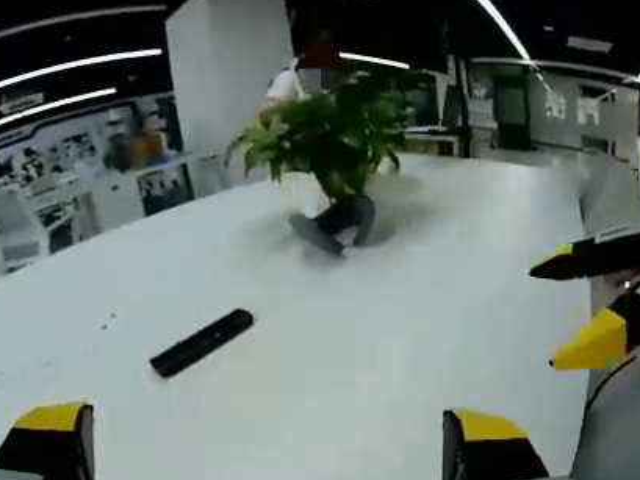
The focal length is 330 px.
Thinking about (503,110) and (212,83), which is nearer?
(212,83)

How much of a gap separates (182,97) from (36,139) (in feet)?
7.798

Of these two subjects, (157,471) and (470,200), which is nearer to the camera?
(157,471)

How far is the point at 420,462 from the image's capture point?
0.729ft

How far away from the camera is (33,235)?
4.393 feet

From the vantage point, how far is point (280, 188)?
1117 mm

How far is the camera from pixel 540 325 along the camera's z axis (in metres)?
0.354

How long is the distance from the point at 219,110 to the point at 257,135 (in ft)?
7.876

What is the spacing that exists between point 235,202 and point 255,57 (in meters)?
2.504

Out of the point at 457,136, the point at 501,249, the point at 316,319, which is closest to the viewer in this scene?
the point at 316,319

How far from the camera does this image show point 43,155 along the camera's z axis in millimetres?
3230

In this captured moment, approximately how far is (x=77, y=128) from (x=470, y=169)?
4.707 m

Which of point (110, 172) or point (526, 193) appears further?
point (110, 172)

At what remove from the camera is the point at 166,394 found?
1.001 ft

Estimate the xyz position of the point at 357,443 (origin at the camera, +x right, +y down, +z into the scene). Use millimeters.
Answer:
(38, 176, 249)

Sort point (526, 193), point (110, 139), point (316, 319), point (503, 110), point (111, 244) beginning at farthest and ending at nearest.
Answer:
1. point (503, 110)
2. point (110, 139)
3. point (526, 193)
4. point (111, 244)
5. point (316, 319)

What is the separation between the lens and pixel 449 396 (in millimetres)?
285

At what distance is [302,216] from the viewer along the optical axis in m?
0.562

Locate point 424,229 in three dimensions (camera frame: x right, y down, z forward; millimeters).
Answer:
(224, -23, 679)

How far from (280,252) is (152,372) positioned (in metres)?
0.346

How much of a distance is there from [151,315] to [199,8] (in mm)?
3183

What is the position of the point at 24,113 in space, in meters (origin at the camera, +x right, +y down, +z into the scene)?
(-4.060, -1.860, 2.984)

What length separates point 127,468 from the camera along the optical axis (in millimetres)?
210
